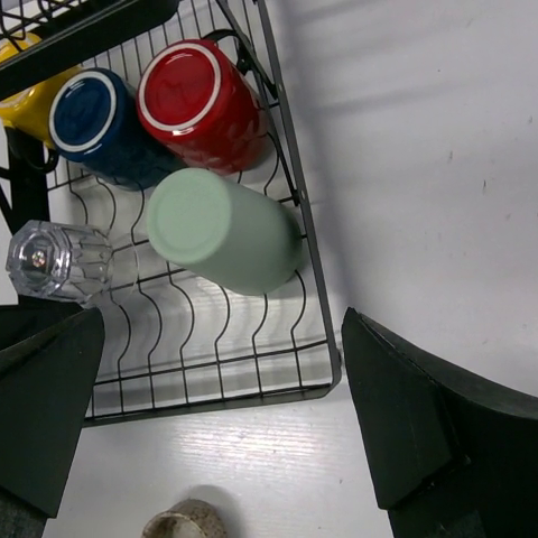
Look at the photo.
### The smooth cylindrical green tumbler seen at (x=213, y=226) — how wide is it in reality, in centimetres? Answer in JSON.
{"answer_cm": 6.3}

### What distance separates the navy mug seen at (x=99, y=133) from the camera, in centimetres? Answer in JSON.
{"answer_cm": 35.5}

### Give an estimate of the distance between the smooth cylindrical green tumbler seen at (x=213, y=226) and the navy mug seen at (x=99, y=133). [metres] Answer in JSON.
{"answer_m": 0.159}

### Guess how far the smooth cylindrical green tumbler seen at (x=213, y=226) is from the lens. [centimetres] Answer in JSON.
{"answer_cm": 26.1}

